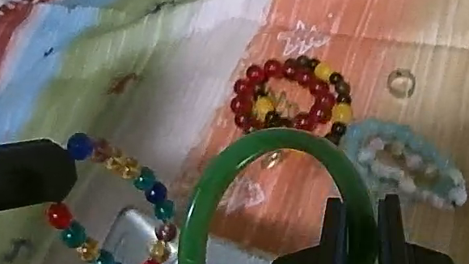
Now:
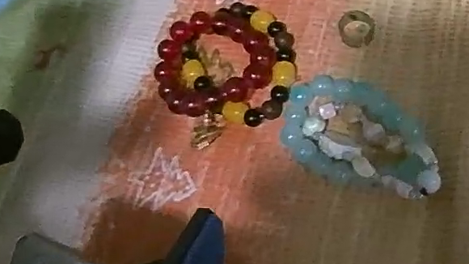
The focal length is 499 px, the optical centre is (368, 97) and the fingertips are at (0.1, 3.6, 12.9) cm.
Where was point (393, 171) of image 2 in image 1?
[430, 188]
